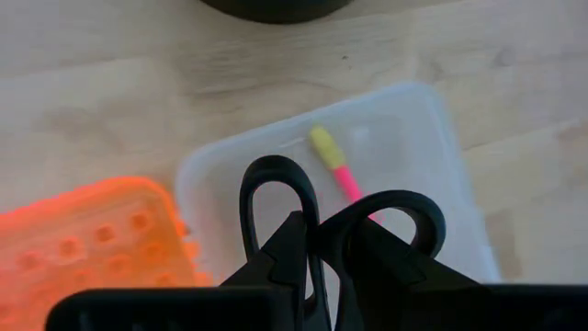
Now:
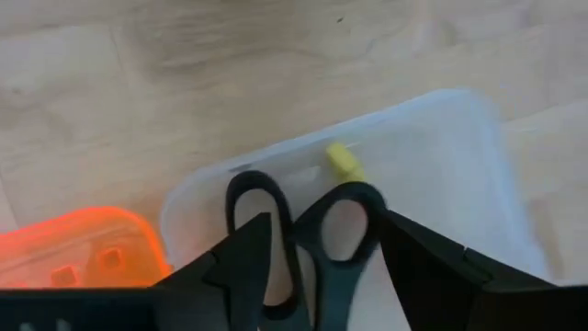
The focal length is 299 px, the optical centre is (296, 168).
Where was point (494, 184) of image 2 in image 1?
[467, 197]
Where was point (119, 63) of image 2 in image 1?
[164, 89]
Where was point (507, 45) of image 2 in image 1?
[483, 82]
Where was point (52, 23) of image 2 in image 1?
[112, 55]
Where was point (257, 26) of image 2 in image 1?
[277, 61]
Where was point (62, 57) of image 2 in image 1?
[118, 83]
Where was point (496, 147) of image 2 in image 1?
[470, 167]
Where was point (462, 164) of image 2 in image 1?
[441, 180]
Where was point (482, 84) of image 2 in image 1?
[461, 113]
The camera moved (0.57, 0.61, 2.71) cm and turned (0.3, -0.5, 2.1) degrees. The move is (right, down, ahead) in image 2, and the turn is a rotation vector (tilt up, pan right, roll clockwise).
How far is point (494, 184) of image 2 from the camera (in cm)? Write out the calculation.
In image 1: (467, 197)
Lens distortion: small
Without the rotation = (467, 197) rotated by (-0.3, 0.5, -2.1) degrees = (472, 192)
Disparity in x = 472 - 494 = -22 px
Pixels from centre = 472 - 296 = 176 px
Depth = (focal length * move right - pixels from centre * move ahead) / disparity = (299 * 0.57 - 176 * 2.71) / (-22) = (170.43 - 476.96) / (-22) = -306.53 / (-22) = 13.9 cm
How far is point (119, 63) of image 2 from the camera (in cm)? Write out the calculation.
In image 1: (164, 89)
Lens distortion: small
Without the rotation = (164, 89) rotated by (-0.3, 0.5, -2.1) degrees = (165, 96)
Disparity in x = 165 - 119 = 46 px
Pixels from centre = 165 - 296 = -131 px
Depth = (focal length * move right - pixels from centre * move ahead) / disparity = (299 * 0.57 - (-131) * 2.71) / 46 = (170.43 - (-355.01)) / 46 = 525.44 / 46 = 11.4 cm
